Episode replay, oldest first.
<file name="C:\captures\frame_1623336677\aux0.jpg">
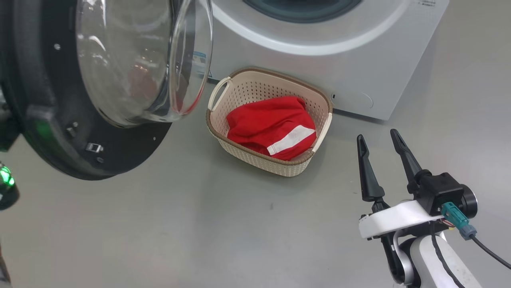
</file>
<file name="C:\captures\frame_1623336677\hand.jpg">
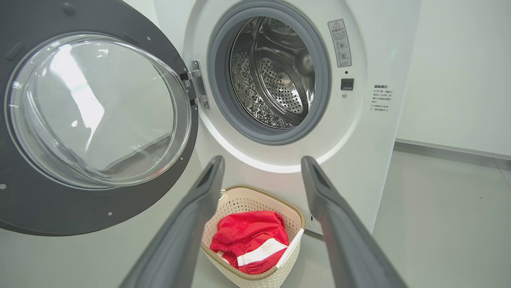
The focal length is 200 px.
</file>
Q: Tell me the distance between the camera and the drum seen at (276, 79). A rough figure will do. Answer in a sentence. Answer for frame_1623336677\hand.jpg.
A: The drum seen at (276, 79) has a depth from the camera of 50 cm.
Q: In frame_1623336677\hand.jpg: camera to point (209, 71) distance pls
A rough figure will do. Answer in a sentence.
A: From the lens, point (209, 71) is about 50 cm away.
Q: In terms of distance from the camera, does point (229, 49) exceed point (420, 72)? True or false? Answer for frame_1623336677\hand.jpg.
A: false
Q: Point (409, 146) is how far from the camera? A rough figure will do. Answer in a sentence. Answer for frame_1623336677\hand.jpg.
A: Point (409, 146) is at a depth of 103 cm.
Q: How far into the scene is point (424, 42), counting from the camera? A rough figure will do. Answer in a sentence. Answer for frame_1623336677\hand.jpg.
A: The camera is separated from point (424, 42) by 73 cm.
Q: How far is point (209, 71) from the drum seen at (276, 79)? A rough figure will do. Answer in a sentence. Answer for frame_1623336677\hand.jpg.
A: From point (209, 71) to the drum seen at (276, 79) it is 17 cm.
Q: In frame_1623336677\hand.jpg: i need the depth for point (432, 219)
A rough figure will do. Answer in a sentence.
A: From where the picture was taken, point (432, 219) is about 65 cm away.
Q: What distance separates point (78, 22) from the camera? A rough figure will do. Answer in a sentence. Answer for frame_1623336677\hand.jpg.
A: Looking through the camera, point (78, 22) is about 29 cm away.
